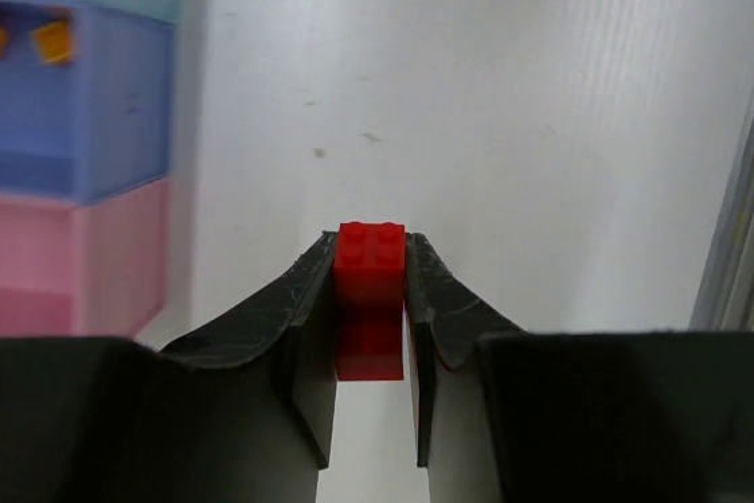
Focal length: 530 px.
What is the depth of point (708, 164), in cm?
26.4
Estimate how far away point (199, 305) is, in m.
0.28
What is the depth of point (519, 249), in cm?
27.3
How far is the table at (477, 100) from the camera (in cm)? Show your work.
True span ≈ 28.6 cm
Opposite edges: (178, 100), (751, 100)
Span in pixels = 751 − 178 = 573 px
Distance from the camera = focal length × true span ÷ span in pixels = 530 × 28.6 ÷ 573 = 26.5 cm
